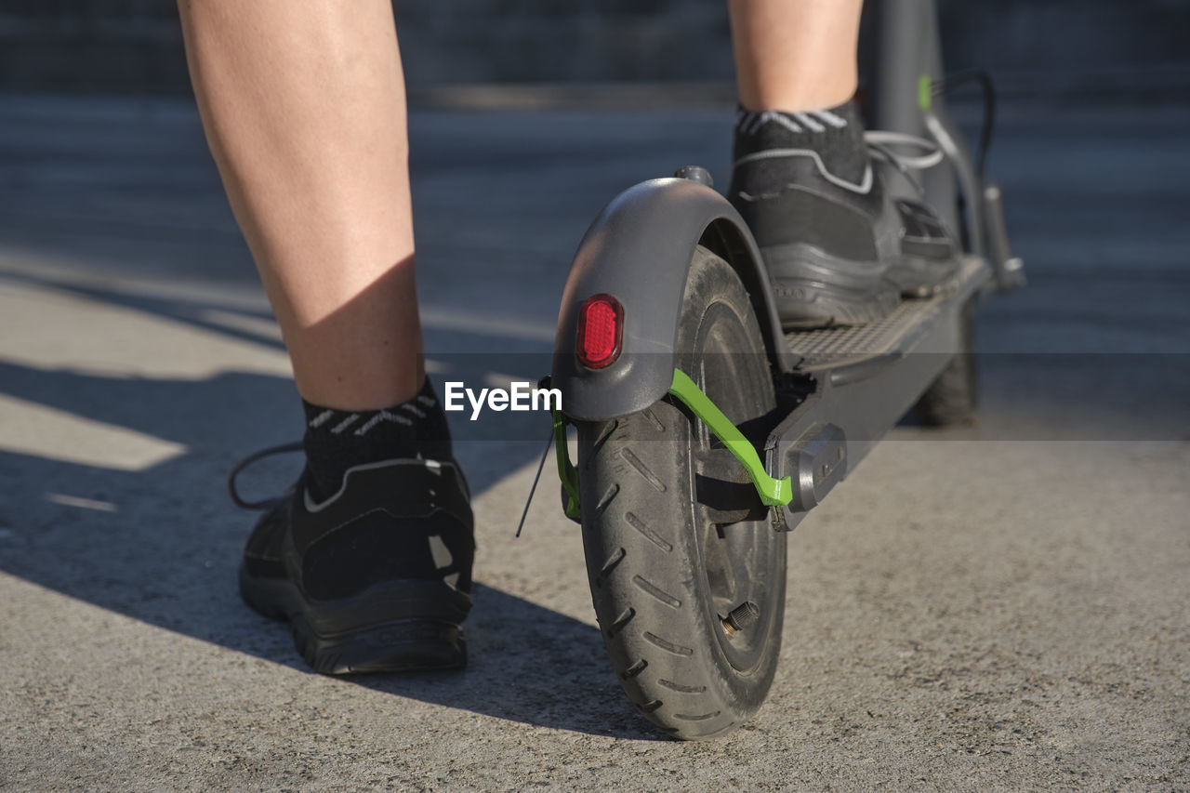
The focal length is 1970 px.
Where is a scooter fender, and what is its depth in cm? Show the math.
Pixel: (651, 291)
Opposite edges: (573, 416), (713, 191)
Size in the image = √((713 − 573)² + (416 − 191)²) = 265 px
Actual size ≈ 12.1 cm
Depth = focal length × actual size / size in the image = 1970 × 12.1 / 265 = 90.0 cm
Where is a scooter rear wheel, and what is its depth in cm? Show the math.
Pixel: (689, 530)
Opposite edges: (682, 737), (700, 248)
Size in the image = √((700 − 682)² + (737 − 248)²) = 489 px
Actual size ≈ 22.3 cm
Depth = focal length × actual size / size in the image = 1970 × 22.3 / 489 = 89.8 cm
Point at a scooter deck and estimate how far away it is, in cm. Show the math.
Pixel: (862, 387)
Opposite edges: (776, 516), (981, 258)
Size in the image = √((981 − 776)² + (516 − 258)²) = 330 px
Actual size ≈ 17.6 cm
Depth = focal length × actual size / size in the image = 1970 × 17.6 / 330 = 105.1 cm
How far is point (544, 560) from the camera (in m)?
1.181
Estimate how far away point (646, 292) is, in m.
0.886
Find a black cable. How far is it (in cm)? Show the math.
Pixel: (986, 106)
Opposite edges: (964, 69), (983, 178)
Size in the image = √((983 − 964)² + (178 − 69)²) = 111 px
Actual size ≈ 8.9 cm
Depth = focal length × actual size / size in the image = 1970 × 8.9 / 111 = 158.0 cm
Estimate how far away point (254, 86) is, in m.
0.976
